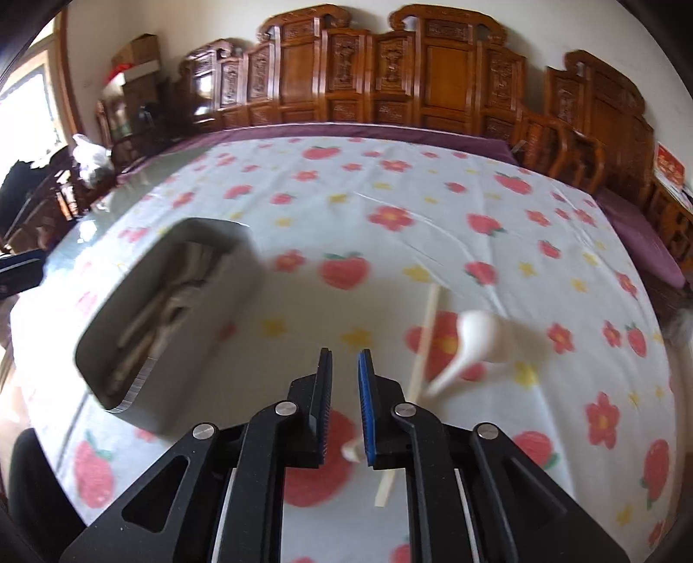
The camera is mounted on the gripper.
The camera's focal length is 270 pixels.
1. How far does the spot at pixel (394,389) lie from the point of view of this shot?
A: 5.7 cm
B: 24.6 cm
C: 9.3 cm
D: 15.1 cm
C: 9.3 cm
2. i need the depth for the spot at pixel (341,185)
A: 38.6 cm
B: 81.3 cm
A: 38.6 cm
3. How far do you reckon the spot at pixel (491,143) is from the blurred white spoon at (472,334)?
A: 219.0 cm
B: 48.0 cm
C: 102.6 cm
C: 102.6 cm
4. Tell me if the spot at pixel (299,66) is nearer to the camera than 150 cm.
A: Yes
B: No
A: Yes
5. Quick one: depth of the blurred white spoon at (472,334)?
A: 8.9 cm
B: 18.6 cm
B: 18.6 cm
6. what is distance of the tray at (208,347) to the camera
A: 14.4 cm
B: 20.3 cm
B: 20.3 cm
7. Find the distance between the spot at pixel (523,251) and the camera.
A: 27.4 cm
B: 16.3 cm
A: 27.4 cm
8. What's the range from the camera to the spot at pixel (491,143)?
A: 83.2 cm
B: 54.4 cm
A: 83.2 cm
